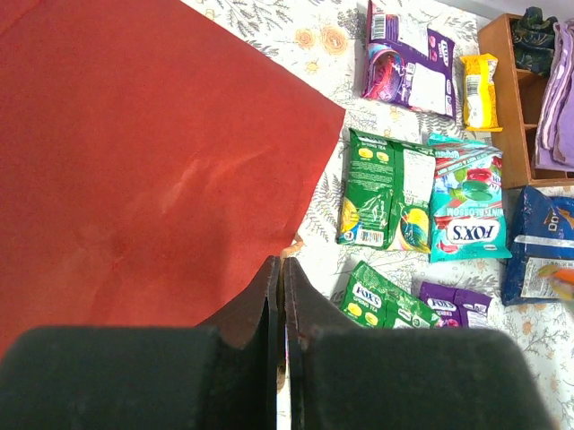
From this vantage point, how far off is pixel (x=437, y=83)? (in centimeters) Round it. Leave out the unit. 49
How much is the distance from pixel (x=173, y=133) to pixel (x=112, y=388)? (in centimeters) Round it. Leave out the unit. 23
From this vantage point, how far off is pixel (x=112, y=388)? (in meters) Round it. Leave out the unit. 0.03
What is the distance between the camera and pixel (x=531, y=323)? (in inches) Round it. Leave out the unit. 21
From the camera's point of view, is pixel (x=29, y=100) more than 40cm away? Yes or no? No
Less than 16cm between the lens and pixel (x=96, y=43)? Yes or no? No
